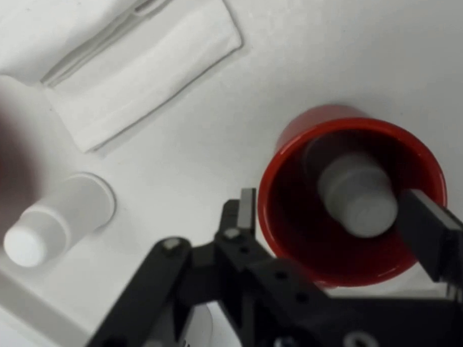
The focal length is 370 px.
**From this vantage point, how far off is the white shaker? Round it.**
23 cm

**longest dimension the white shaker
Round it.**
8 cm

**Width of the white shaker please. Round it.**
4 cm

